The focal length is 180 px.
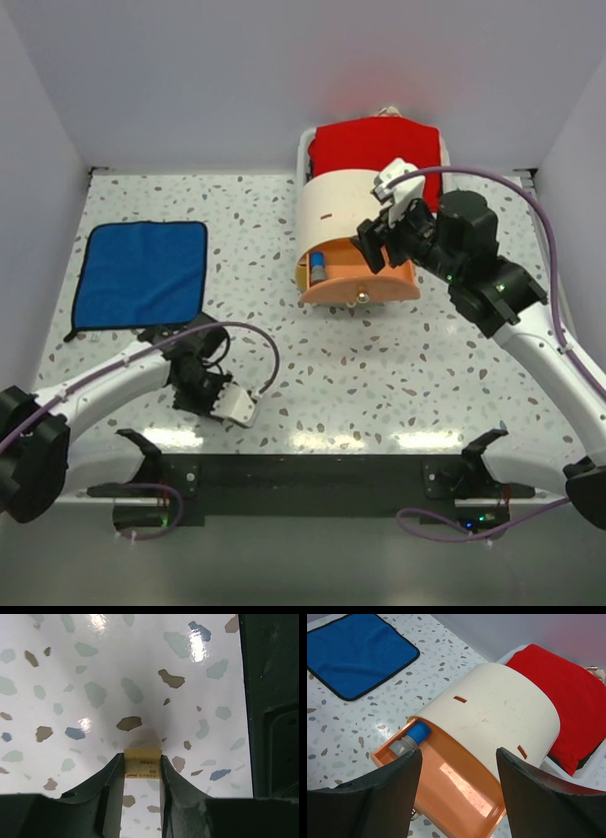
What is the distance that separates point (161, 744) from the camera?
15.6cm

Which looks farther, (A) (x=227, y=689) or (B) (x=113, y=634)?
(A) (x=227, y=689)

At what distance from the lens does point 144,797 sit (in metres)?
0.193

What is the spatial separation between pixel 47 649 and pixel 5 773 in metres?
0.132

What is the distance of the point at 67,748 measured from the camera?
6.16 inches

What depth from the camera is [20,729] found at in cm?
14.4

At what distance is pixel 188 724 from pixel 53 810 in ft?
0.396

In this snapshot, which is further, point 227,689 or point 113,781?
point 227,689

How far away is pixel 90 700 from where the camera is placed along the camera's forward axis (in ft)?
0.436

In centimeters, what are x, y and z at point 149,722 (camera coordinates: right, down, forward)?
(-0.3, -0.4, 14.4)

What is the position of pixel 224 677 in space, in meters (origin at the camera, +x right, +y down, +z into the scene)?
(0.051, -0.035, 0.127)

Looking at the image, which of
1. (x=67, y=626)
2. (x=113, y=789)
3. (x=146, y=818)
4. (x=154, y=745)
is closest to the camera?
(x=113, y=789)

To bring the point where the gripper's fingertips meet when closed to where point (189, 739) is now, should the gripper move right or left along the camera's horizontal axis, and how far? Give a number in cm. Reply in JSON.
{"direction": "right", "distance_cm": 3.9}

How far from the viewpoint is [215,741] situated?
0.156 meters

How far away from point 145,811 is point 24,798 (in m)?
0.194

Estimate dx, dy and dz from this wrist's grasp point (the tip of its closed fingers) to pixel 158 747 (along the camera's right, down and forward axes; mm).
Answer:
(13, -7, 9)

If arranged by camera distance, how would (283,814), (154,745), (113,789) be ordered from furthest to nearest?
(154,745) > (113,789) > (283,814)

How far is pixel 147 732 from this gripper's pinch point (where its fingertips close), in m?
0.021

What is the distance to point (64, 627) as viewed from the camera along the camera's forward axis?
0.107 metres

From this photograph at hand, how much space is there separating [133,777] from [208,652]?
102 mm

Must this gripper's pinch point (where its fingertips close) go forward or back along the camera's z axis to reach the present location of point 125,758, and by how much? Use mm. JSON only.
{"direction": "back", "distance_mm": 20}

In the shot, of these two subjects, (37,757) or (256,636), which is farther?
(37,757)

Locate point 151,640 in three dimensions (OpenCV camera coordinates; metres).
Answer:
(-0.001, -0.054, 0.113)

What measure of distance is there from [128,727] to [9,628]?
0.096m

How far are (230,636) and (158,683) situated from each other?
0.054 meters

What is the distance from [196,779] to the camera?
18.1 cm

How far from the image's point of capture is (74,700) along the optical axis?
133 mm
